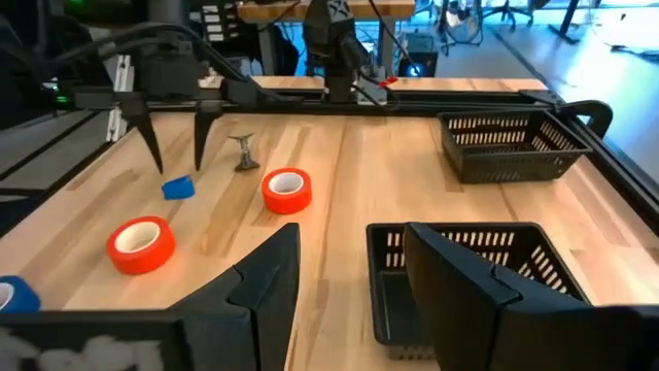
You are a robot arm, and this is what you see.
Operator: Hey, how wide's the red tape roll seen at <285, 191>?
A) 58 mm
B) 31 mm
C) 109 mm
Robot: A)
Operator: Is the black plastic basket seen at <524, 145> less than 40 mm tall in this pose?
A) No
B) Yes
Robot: A)
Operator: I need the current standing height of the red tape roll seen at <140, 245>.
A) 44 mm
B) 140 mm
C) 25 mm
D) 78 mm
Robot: C)
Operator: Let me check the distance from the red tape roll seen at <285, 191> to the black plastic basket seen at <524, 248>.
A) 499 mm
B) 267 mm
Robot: B)
